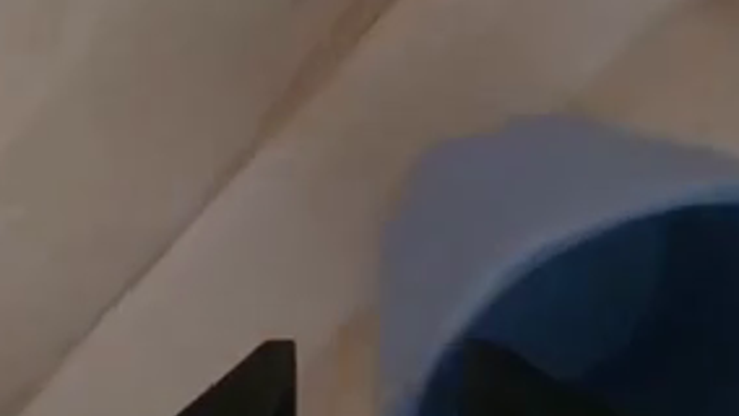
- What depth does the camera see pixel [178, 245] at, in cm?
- 21.1 centimeters
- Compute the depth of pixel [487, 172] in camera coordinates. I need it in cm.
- 17.8 centimeters
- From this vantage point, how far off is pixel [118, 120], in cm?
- 20.0 centimeters
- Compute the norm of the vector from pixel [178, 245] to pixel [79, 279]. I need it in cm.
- 2.7 centimeters
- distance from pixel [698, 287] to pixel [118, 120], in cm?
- 13.9 centimeters
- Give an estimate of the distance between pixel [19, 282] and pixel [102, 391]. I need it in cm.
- 3.7 centimeters
